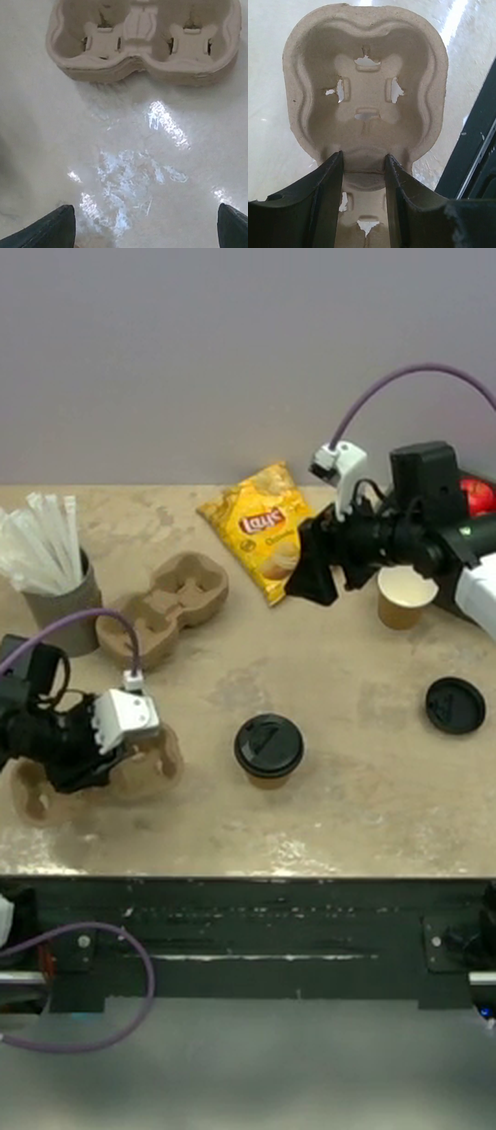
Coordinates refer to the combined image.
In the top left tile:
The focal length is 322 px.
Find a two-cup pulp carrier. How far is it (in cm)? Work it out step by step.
Position in the image: (144, 31)
Edges: (47, 33), (240, 33)
Apparent size = 240 - 47 = 193 px
Actual size ≈ 21.3 cm
Depth = focal length · actual size / apparent size = 322 · 21.3 / 193 = 35.5 cm
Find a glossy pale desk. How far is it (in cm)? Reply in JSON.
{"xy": [125, 160], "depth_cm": 40.4}
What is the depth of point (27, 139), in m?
0.438
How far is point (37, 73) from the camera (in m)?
0.449
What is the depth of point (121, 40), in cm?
36.9
